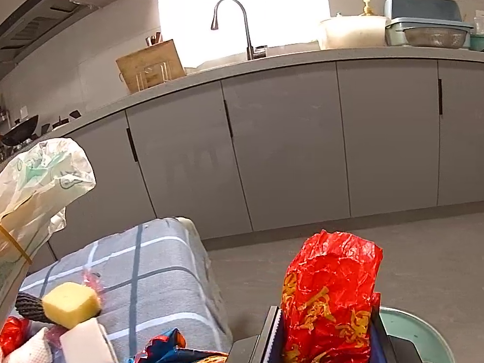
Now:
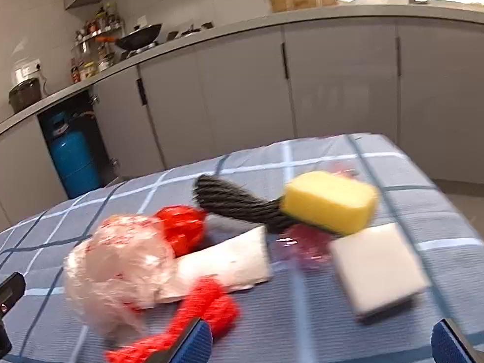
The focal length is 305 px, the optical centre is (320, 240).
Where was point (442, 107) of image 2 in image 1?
[279, 156]
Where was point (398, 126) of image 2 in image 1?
[243, 184]
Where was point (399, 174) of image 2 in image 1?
[156, 260]
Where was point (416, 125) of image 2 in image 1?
[259, 179]
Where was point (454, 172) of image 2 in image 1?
[307, 216]
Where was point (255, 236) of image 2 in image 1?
[41, 335]
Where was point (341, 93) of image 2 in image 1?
[185, 166]
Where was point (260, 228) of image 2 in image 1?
[44, 328]
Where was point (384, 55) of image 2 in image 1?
[216, 120]
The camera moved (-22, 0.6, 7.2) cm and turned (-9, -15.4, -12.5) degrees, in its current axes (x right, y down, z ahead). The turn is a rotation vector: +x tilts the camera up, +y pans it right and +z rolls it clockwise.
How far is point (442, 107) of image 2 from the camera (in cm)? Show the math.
In image 1: (279, 156)
Lens distortion: too large to triangulate
Estimated depth ≈ 99.0 cm
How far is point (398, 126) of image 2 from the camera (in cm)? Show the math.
In image 1: (243, 184)
Lens distortion: too large to triangulate
Estimated depth ≈ 109.1 cm
